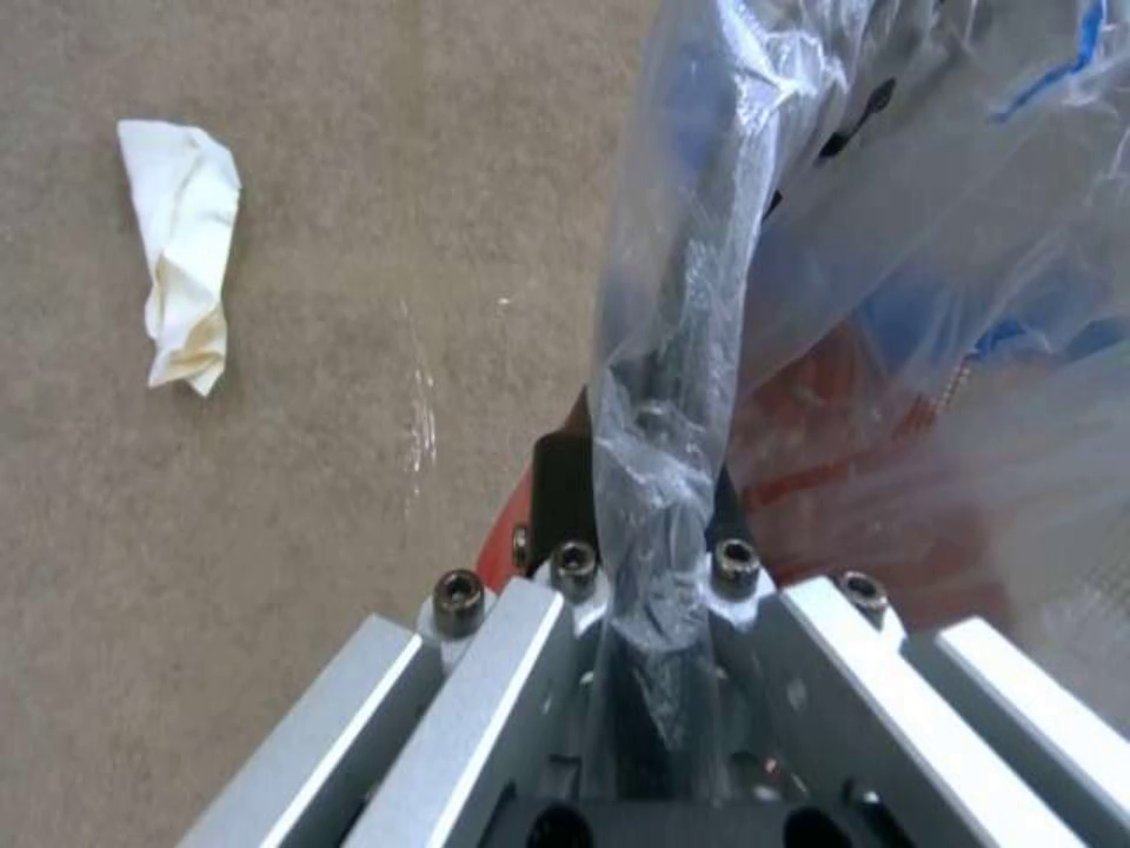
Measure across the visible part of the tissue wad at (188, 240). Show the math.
Physical size: about 21.1 cm
Edges: (174, 124), (207, 394)
Size in pixels = sqrt((207 - 174)^2 + (394 - 124)^2) = 272 px
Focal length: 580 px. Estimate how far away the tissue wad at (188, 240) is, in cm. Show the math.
Distance from the camera = focal length * physical size / size in pixels = 580 * 21.1 / 272 = 45.0 cm
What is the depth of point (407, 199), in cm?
59.8
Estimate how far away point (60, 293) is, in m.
0.449
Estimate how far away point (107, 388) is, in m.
0.431
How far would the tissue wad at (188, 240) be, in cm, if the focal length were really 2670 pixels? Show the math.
Distance from the camera = focal length * physical size / size in pixels = 2670 * 21.1 / 272 = 207.1 cm
